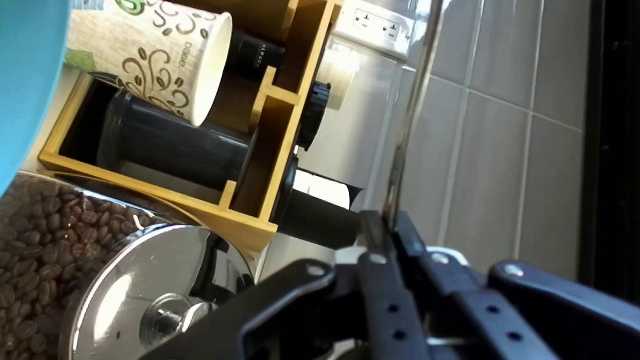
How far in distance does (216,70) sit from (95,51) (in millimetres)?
90

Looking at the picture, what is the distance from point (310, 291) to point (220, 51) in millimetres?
284

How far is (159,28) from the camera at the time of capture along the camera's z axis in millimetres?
300

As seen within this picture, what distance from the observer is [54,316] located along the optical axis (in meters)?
0.236

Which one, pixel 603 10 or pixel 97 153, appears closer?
pixel 97 153

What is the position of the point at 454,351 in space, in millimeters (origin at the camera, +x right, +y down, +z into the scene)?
(28, 36, 93)

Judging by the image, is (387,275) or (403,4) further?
(403,4)

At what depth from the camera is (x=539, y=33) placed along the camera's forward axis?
714mm

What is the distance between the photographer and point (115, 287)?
0.779 ft

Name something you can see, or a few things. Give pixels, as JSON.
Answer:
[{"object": "thin rod", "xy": [417, 88]}]

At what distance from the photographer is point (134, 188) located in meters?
0.351

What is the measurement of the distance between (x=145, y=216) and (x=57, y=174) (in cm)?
8.7

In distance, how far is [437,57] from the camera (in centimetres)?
65.0

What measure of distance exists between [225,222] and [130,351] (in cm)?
13.6

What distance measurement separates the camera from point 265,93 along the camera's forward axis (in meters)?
0.406

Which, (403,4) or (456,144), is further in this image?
(403,4)

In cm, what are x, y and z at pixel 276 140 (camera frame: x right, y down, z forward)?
(-4.2, -3.8, 43.0)

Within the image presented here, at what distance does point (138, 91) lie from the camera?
0.318 metres
